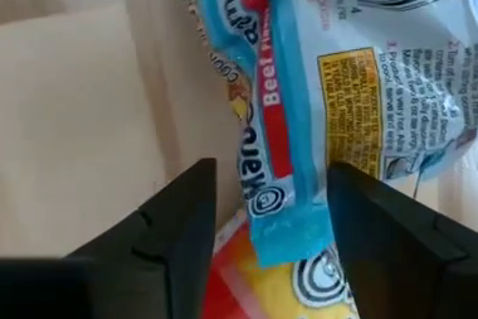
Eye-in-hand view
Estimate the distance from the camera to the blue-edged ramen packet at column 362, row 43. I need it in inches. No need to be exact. Close to 4 inches.
